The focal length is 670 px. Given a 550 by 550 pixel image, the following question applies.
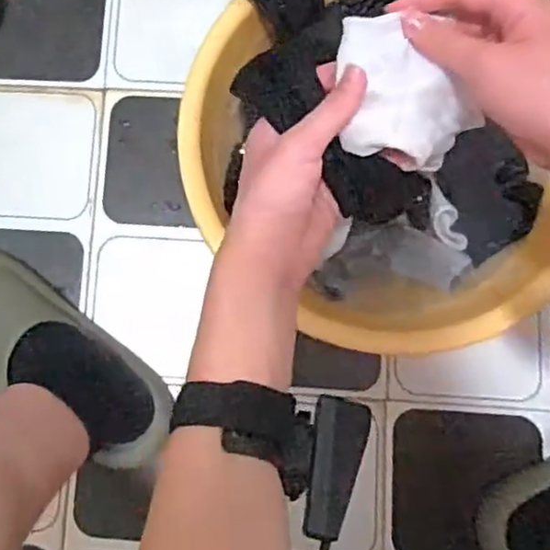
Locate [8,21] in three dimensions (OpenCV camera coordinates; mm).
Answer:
(-285, -271, 663)

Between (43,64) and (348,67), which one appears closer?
(348,67)

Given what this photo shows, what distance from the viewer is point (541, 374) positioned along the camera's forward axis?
0.676 m

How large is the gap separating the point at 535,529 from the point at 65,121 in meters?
0.581

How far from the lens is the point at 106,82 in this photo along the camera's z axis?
67.5cm

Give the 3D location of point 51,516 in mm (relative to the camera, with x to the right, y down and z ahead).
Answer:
(-214, 226, 641)

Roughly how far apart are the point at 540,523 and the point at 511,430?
0.081 m

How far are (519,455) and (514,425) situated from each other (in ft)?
0.088

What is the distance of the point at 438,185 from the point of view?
2.008 feet

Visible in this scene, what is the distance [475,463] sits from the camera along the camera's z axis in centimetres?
67.3

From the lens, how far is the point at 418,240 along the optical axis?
62.1cm

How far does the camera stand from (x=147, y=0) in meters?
0.680

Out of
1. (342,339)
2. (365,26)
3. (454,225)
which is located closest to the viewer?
(365,26)

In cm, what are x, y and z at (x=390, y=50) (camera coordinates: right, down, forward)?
(6.7, -13.3, 39.0)

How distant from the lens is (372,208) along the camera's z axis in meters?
0.618

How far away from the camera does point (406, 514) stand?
661 mm

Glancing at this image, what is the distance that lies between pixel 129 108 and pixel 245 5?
0.185 meters

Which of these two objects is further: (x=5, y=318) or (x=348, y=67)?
(x=5, y=318)

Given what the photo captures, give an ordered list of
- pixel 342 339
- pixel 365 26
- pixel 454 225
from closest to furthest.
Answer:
pixel 365 26 < pixel 342 339 < pixel 454 225

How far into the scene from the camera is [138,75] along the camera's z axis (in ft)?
2.229

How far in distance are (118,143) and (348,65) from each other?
1.170ft

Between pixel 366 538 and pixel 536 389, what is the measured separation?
8.33 inches
